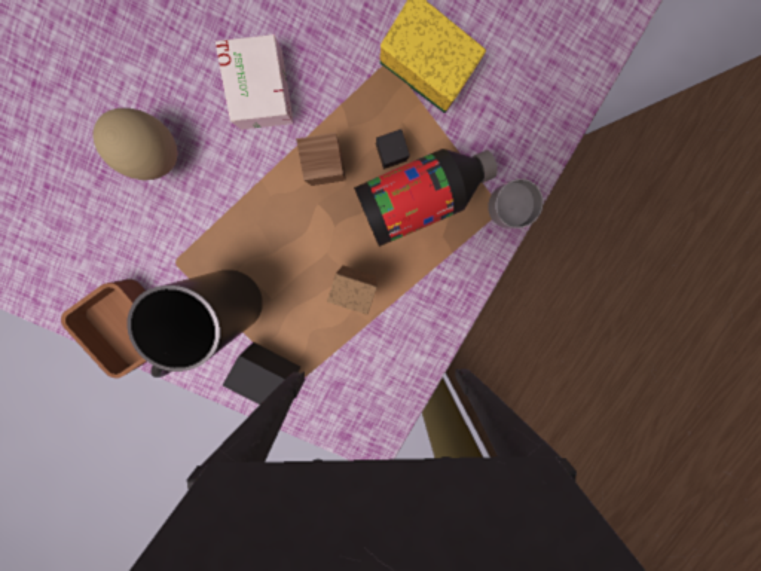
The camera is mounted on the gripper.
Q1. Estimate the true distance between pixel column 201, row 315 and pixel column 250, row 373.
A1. 96 mm

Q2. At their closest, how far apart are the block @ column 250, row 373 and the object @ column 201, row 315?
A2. 18 mm

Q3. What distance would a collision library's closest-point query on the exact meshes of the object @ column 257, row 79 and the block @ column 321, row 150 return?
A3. 29 mm

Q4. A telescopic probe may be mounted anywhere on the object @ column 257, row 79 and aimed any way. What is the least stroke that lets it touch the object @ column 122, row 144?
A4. 62 mm

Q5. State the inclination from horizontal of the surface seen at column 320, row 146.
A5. 0°

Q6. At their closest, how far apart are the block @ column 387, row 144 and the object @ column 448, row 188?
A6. 8 mm

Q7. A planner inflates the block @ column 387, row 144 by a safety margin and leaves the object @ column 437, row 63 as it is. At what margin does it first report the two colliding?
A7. 49 mm

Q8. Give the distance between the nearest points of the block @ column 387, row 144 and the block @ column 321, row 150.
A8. 40 mm

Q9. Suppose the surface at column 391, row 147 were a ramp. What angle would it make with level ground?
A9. 0°

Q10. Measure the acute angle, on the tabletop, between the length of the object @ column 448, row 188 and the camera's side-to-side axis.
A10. 23°

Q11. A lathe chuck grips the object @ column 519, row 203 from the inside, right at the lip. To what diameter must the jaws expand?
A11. 51 mm

